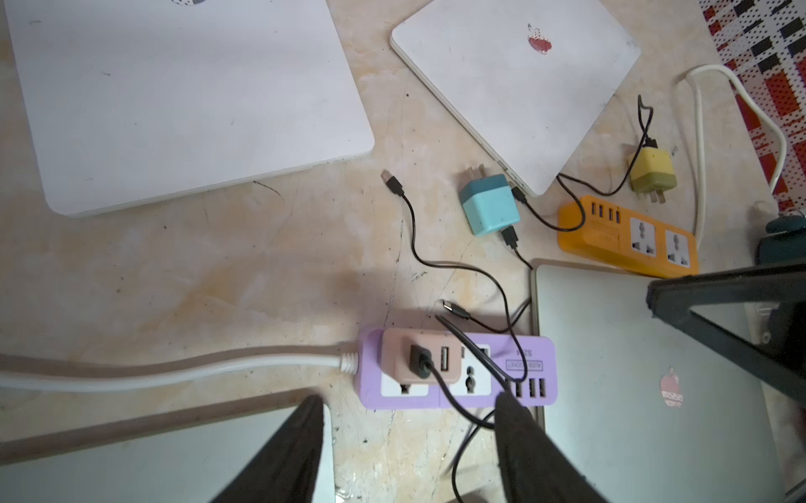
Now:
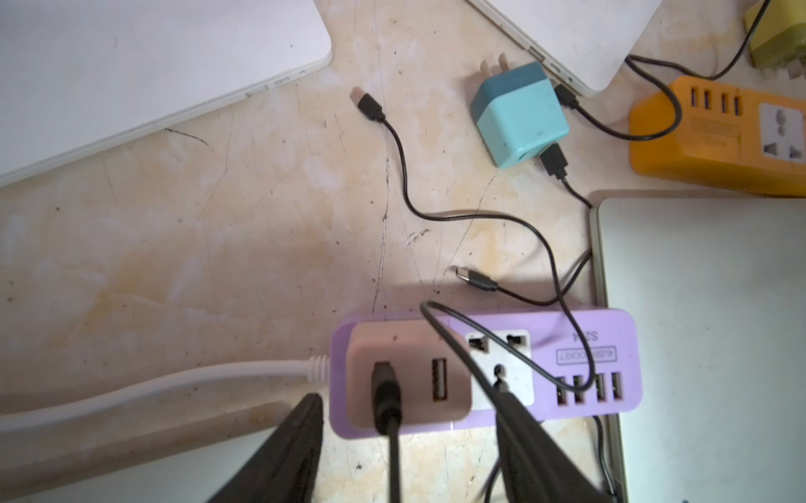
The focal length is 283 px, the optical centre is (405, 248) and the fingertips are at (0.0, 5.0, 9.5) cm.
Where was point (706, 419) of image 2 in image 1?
[598, 417]
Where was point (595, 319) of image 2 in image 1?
[530, 342]
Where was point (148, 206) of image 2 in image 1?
[232, 233]
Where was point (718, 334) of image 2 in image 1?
[607, 361]
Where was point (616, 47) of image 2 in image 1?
[550, 168]
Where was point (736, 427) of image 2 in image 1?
[616, 424]
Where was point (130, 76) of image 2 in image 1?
[238, 145]
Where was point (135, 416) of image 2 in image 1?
[202, 389]
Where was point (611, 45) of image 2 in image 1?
[548, 167]
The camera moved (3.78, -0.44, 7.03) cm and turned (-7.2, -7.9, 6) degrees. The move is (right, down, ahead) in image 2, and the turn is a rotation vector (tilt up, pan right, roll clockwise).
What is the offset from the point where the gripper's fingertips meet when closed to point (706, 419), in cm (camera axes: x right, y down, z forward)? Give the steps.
In image 1: (598, 417)
Lens distortion: small, but non-square pixels can throw off triangulation
Depth by eye ≈ 16.8 cm
Right of the camera ≈ 17.9 cm
Down from the camera ≈ 9.5 cm
From the fingertips = (right, down, depth) - fingertips = (17.9, 9.5, 16.8) - (0.0, 5.0, 9.5) = (17.9, 4.5, 7.3) cm
Between the fingers? no
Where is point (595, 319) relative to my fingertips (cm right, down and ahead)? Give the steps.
In image 1: (530, 342)
Lens distortion: small, but non-square pixels can throw off triangulation
Depth by eye ≈ 14.6 cm
Right of the camera ≈ 9.8 cm
Down from the camera ≈ 3.4 cm
From the fingertips = (right, down, depth) - fingertips = (9.8, 3.4, 14.6) - (0.0, 5.0, 9.5) = (9.8, -1.6, 5.1) cm
Between the fingers? no
